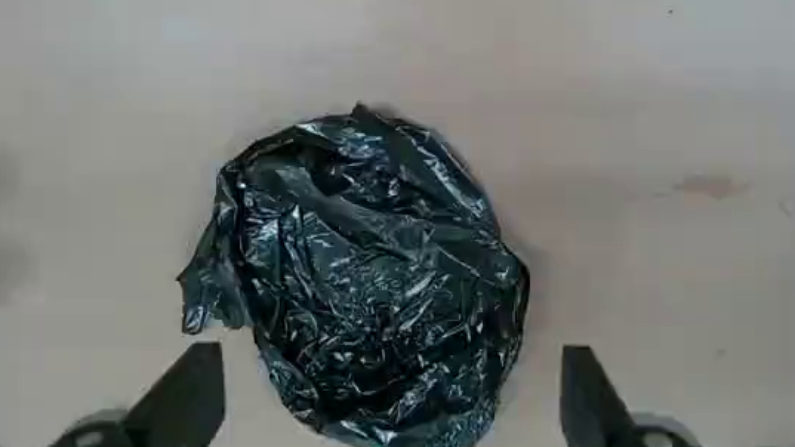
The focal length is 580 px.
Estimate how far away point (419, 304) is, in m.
0.639
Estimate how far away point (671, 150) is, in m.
0.616
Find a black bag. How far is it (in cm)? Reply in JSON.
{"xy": [391, 341], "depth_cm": 64.4}
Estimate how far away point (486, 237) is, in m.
0.556
